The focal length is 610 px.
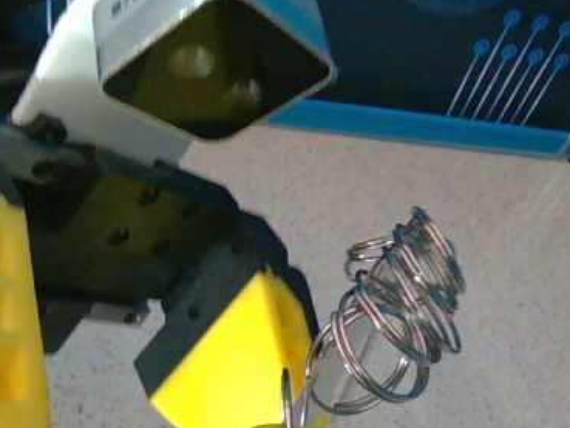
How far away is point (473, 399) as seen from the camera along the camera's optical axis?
1.487 ft

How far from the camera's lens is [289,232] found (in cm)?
53.2

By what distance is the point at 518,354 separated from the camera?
49.7cm

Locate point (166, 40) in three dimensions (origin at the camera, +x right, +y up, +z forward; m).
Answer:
(-0.024, 0.034, 0.121)

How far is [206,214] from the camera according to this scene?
0.177 meters

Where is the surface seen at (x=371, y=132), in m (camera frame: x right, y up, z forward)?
(0.099, 0.093, 0.696)

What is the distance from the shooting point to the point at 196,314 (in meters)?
0.190

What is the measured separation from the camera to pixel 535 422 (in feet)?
1.481

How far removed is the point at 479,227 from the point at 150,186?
504 millimetres

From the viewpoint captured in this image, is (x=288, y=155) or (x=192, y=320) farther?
(x=288, y=155)

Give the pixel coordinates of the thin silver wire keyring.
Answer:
[286,400]

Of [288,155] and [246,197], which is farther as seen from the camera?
[288,155]

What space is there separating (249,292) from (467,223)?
470mm

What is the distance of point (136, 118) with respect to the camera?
0.510 feet

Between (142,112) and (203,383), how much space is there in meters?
0.084

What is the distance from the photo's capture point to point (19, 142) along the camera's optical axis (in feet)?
0.463

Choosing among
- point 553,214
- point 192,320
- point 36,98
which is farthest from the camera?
point 553,214

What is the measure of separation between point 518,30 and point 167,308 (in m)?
0.631
